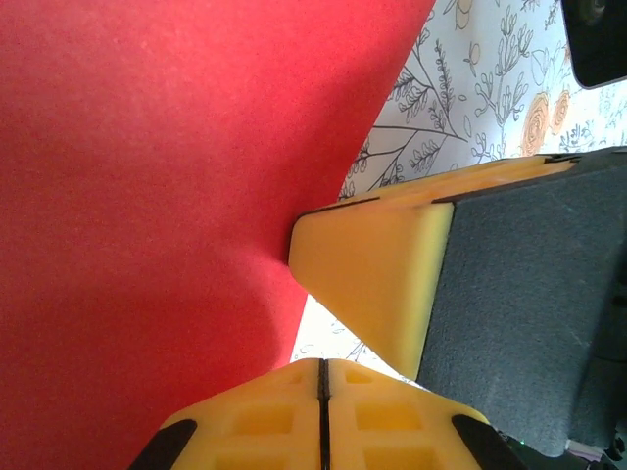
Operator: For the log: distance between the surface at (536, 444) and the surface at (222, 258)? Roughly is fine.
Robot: about 7 centimetres
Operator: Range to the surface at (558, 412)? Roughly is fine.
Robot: about 7 centimetres
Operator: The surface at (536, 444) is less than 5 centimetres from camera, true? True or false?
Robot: false
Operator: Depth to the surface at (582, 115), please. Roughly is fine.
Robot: about 26 centimetres
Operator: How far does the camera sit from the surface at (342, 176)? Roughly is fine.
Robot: about 10 centimetres
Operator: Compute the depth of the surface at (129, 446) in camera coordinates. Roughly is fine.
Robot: about 8 centimetres
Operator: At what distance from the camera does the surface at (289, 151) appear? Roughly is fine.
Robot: about 9 centimetres
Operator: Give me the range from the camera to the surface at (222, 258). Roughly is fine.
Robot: about 8 centimetres
